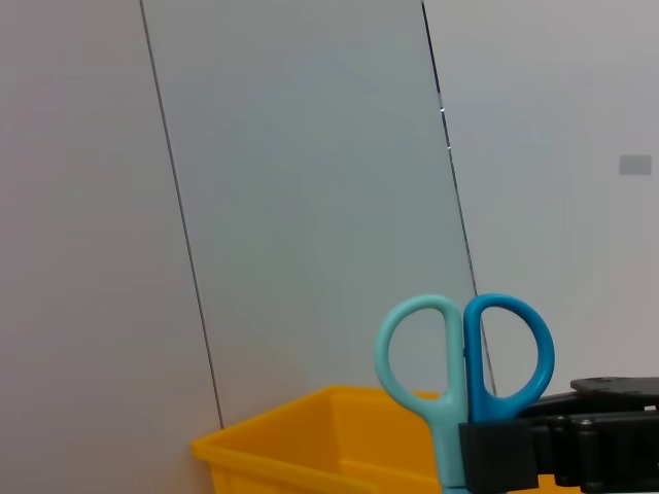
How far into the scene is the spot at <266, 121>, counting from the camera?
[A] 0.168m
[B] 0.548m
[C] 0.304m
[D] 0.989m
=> B
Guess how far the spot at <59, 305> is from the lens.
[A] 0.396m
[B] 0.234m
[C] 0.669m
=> A
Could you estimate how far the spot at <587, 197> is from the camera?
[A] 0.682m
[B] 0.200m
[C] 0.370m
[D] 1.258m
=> A
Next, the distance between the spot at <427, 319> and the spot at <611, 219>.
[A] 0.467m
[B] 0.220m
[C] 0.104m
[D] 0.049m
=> B
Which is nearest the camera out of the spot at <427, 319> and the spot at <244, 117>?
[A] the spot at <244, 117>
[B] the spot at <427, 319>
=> A
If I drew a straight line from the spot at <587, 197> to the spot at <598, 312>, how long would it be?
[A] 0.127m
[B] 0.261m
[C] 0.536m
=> A
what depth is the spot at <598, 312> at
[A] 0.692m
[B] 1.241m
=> A
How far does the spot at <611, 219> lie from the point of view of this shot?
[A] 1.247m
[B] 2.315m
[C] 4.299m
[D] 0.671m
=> D
